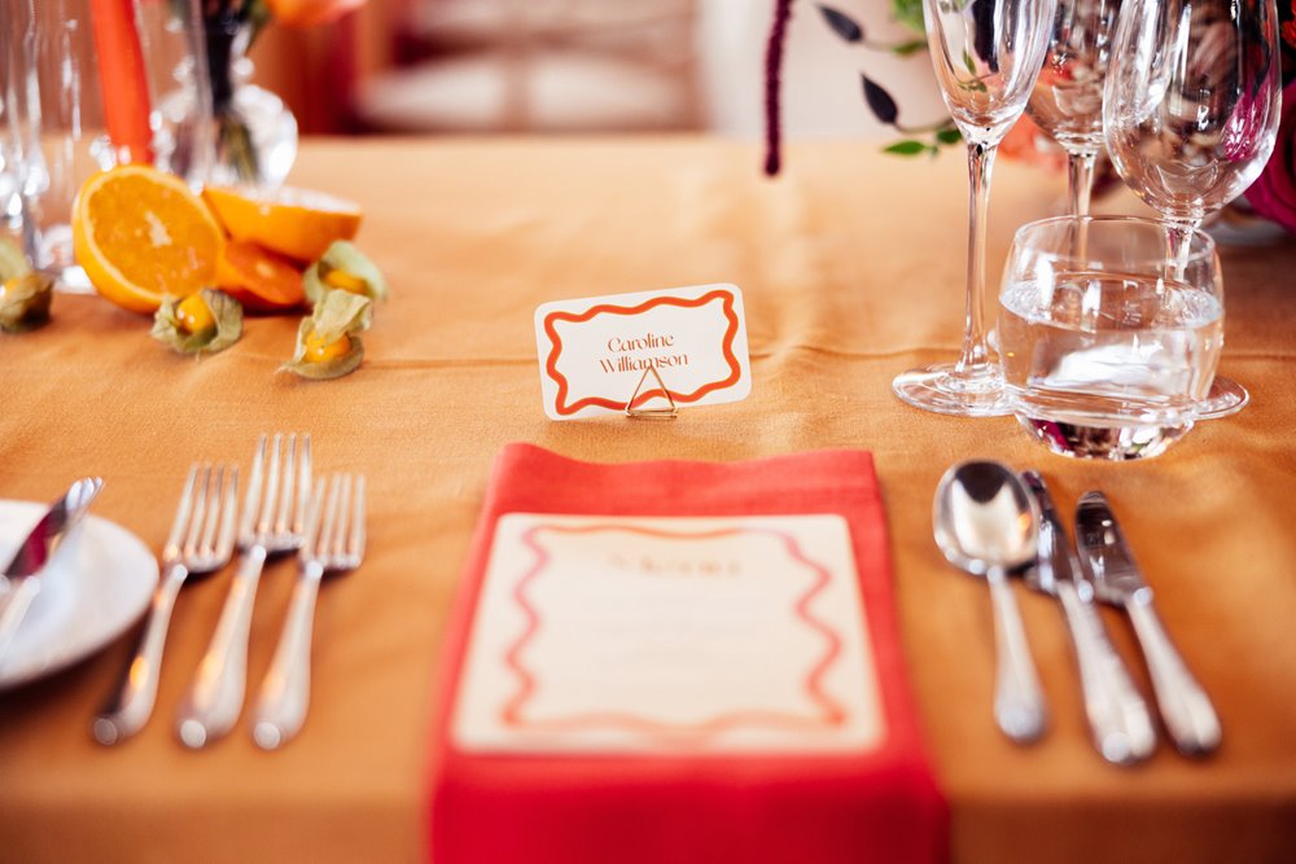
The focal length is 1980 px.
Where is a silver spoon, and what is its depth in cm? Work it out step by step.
Location: (994, 552)
Endpoints: (973, 461), (1028, 741)
Apparent size = √((1028 - 973)² + (741 - 461)²) = 285 px
Actual size ≈ 10.6 cm
Depth = focal length × actual size / apparent size = 1980 × 10.6 / 285 = 73.6 cm
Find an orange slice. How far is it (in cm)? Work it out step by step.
Location: (285, 219)
Endpoints: (208, 202), (359, 228)
Apparent size = √((359 - 208)² + (228 - 202)²) = 153 px
Actual size ≈ 7.9 cm
Depth = focal length × actual size / apparent size = 1980 × 7.9 / 153 = 102.2 cm
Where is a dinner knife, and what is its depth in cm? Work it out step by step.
Location: (1089, 643)
Endpoints: (1024, 472), (1133, 762)
Apparent size = √((1133 - 1024)² + (762 - 472)²) = 310 px
Actual size ≈ 10.4 cm
Depth = focal length × actual size / apparent size = 1980 × 10.4 / 310 = 66.4 cm
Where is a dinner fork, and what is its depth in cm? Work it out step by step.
Location: (254, 545)
Endpoints: (197, 745), (293, 434)
Apparent size = √((293 - 197)² + (745 - 434)²) = 325 px
Actual size ≈ 11.7 cm
Depth = focal length × actual size / apparent size = 1980 × 11.7 / 325 = 71.3 cm
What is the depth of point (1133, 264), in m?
0.870
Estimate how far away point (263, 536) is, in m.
0.743
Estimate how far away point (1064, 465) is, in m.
0.819
